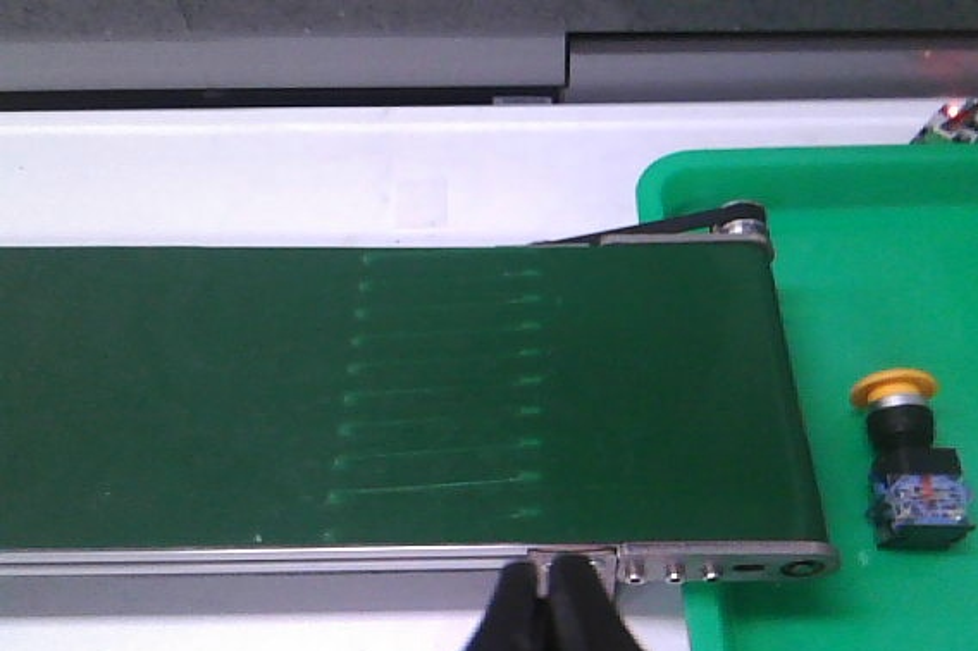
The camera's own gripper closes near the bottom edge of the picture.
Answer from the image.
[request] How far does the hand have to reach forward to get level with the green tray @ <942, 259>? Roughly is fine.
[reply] About 0.37 m along the axis.
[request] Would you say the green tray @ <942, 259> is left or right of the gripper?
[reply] Looks like right.
